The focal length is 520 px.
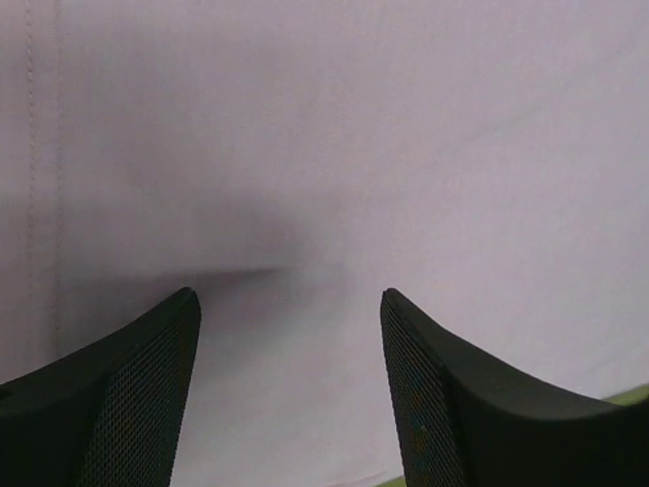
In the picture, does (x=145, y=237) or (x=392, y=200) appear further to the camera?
(x=392, y=200)

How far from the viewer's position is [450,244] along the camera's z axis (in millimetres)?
206

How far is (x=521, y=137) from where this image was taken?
0.21 metres

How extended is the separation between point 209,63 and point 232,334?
83 mm

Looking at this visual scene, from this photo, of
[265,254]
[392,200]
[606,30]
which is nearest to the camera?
[265,254]

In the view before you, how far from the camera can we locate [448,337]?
0.346 ft

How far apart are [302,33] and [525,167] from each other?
11.6 centimetres

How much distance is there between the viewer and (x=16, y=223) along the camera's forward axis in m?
0.12

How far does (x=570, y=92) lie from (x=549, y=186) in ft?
0.13

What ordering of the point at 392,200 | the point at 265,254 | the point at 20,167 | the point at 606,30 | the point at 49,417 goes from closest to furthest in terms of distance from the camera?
the point at 49,417 → the point at 20,167 → the point at 265,254 → the point at 392,200 → the point at 606,30

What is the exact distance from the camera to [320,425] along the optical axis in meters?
0.20

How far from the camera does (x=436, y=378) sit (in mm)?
86

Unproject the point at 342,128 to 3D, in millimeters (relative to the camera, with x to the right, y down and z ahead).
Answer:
(6, -37, 164)

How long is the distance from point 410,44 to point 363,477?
174 mm

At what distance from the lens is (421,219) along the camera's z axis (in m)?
0.19

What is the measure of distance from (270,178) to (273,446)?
0.10 metres

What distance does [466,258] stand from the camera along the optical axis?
213 mm

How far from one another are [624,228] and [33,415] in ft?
0.93

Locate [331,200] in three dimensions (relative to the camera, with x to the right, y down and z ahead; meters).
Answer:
(0.002, -0.014, 0.170)

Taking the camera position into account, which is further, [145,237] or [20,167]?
[145,237]

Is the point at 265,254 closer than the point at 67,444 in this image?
No

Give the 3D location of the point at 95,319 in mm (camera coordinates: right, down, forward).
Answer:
(-64, 21, 141)

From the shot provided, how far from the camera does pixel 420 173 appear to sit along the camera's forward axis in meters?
0.19
